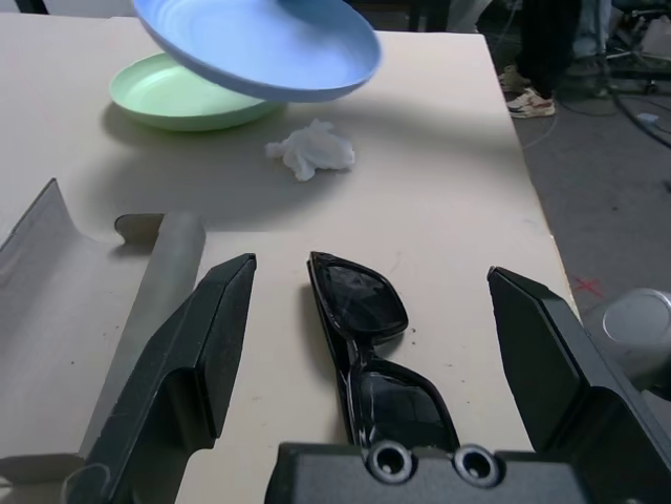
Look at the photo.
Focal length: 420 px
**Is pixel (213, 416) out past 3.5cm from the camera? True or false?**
True.

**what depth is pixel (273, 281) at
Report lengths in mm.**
270

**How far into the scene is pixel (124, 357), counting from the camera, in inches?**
7.6

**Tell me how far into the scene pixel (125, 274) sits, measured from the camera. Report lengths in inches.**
10.2

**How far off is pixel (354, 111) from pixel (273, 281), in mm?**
230

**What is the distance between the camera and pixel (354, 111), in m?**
0.420

